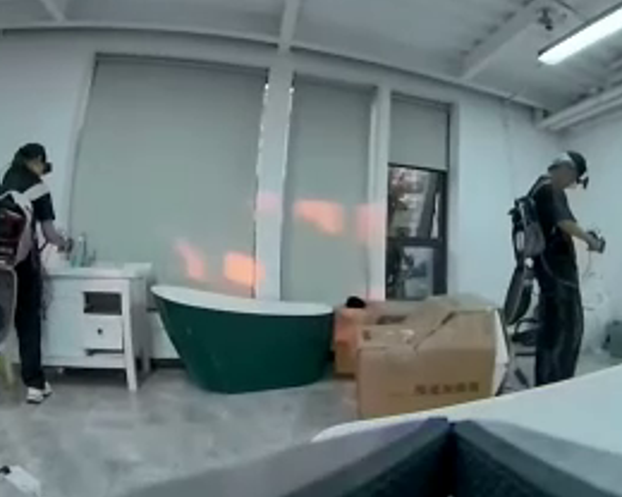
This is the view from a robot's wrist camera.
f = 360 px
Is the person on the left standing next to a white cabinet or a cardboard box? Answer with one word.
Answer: Cabinet
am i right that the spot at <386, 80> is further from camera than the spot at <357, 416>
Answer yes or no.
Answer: Yes
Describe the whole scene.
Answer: This is a bright room with pale walls, a grey floor and tall windows mostly covered by blinds. Two people in dark clothes and caps, each wearing a backpack, stand at opposite sides, the left one at a white cabinet. Between them are a dark green bathtub with a white inside and some cardboard boxes, and patches of orange light fall on the blinds.
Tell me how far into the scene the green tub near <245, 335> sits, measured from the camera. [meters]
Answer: 2.33
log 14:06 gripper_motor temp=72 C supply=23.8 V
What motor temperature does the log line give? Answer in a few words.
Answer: 72 C
